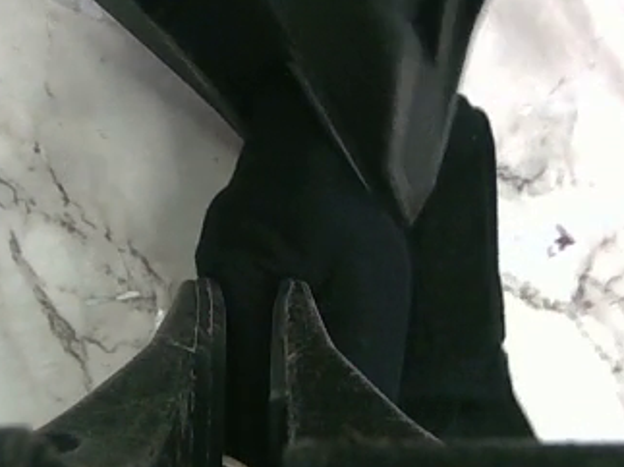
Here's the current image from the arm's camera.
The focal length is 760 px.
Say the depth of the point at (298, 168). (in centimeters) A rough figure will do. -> 14
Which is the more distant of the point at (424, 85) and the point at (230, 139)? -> point at (230, 139)
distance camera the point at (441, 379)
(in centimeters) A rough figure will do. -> 17
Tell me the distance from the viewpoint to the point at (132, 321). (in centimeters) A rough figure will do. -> 17
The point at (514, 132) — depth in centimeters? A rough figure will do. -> 22
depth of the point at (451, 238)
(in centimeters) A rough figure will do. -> 18
